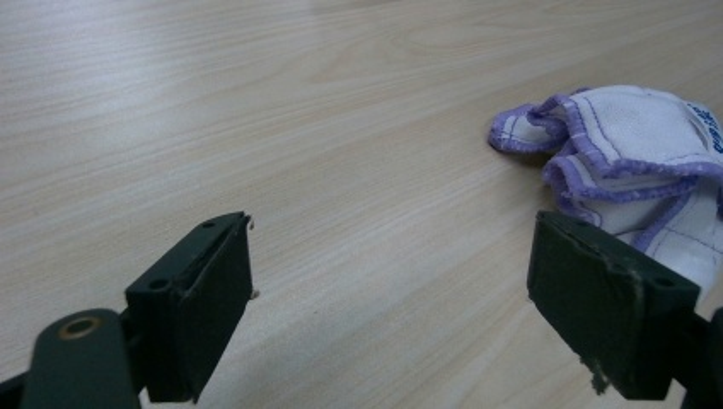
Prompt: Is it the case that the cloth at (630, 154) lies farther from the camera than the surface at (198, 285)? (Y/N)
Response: Y

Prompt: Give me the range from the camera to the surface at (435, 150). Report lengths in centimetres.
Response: 19.9 centimetres

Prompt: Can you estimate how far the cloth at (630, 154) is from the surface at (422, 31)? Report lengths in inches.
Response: 7.0 inches

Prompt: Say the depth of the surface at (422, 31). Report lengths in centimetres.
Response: 27.2 centimetres

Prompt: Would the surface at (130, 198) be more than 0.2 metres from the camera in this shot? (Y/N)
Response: N

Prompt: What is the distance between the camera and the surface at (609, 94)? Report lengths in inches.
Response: 6.5 inches

